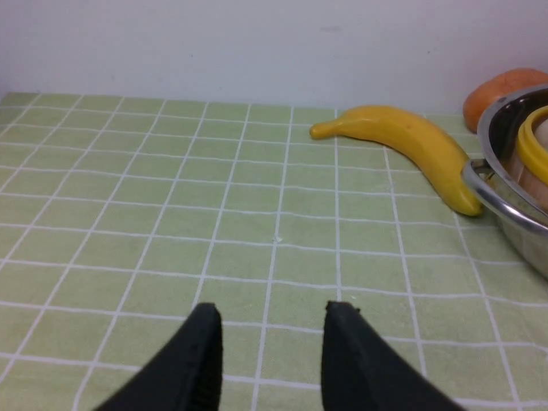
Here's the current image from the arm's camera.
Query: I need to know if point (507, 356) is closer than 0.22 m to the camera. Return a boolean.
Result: False
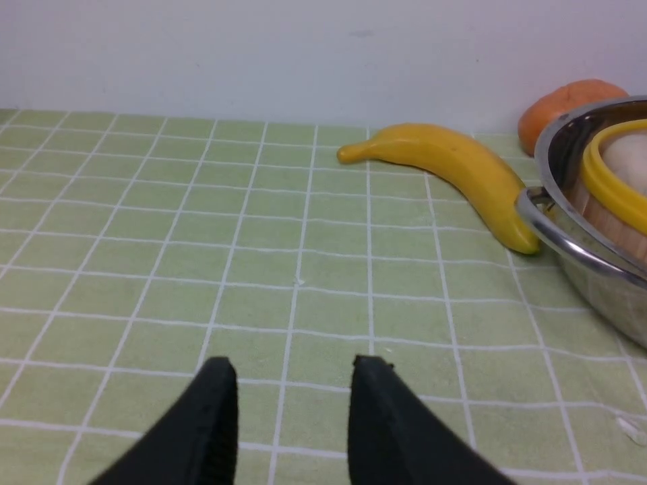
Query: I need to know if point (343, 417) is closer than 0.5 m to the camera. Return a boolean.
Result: True
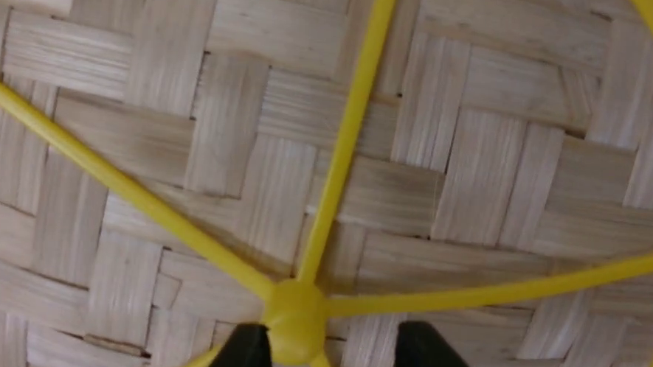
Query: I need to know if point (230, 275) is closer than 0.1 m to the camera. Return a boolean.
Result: False
